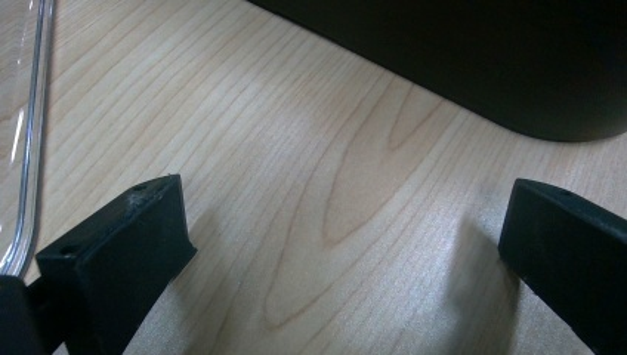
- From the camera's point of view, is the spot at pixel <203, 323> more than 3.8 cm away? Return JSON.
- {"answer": true}
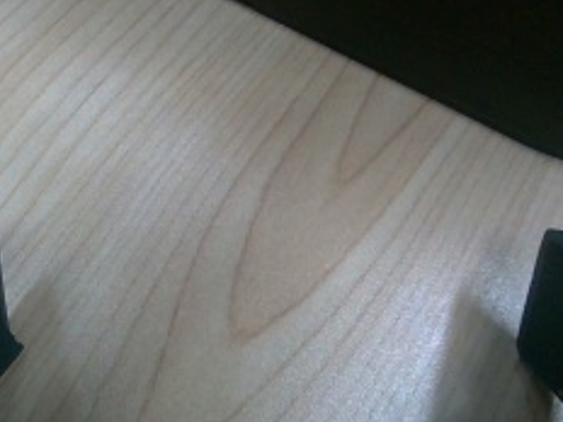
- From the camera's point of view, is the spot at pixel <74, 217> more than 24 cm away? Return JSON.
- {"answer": false}
